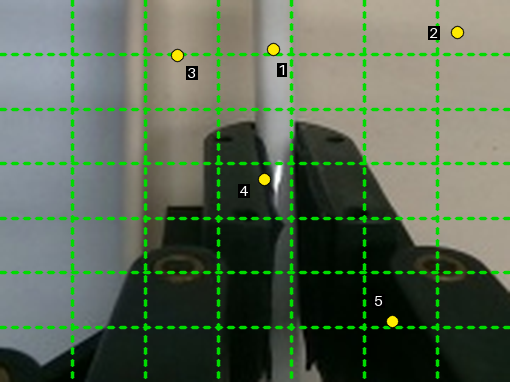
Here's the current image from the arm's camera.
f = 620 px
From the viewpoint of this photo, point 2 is 13.8 cm away.
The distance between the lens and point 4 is 9.3 cm.
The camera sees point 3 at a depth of 12.1 cm.
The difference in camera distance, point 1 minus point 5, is 3.6 cm.
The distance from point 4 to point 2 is 7.2 cm.
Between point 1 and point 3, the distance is 2.2 cm.
